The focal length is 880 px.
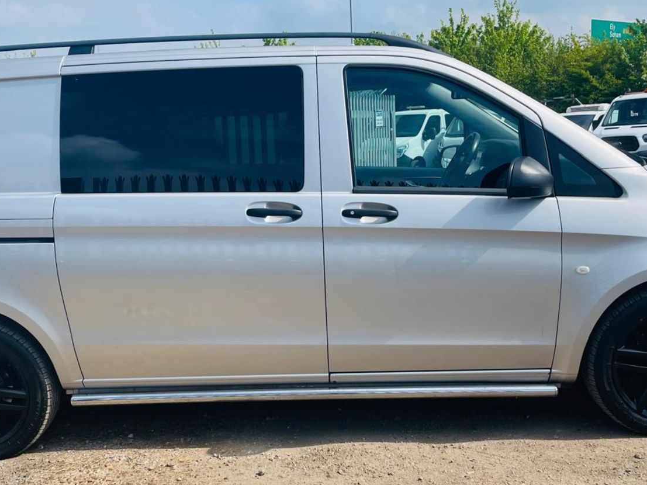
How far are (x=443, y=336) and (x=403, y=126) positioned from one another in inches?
42.5

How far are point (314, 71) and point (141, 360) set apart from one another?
171cm

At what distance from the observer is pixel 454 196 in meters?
4.40

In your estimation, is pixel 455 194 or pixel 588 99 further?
pixel 588 99

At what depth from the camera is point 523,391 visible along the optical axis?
446 cm

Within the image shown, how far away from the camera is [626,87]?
39066mm

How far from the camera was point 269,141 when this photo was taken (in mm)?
4415

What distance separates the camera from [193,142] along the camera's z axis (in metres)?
4.40

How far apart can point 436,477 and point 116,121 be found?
2.33 m

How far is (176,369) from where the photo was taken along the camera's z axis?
4.47 metres

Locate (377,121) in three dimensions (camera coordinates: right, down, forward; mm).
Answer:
(271, -610, 4491)

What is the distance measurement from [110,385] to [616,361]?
8.43 feet

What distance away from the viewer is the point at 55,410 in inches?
179

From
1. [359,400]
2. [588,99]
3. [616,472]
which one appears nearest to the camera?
[616,472]

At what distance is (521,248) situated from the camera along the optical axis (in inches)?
173

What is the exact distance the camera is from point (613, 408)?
14.7ft

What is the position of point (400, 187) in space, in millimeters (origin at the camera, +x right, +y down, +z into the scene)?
(381, -271, 4403)

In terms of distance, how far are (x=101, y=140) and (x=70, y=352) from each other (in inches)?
42.7

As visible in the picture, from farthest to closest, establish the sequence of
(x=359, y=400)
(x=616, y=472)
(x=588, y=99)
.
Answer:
1. (x=588, y=99)
2. (x=359, y=400)
3. (x=616, y=472)

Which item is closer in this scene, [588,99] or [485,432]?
[485,432]

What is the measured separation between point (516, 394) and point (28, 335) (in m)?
2.50

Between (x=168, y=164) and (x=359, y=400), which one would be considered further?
(x=359, y=400)

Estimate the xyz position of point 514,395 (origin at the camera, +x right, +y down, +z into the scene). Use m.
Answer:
(0.96, 0.77, 4.47)
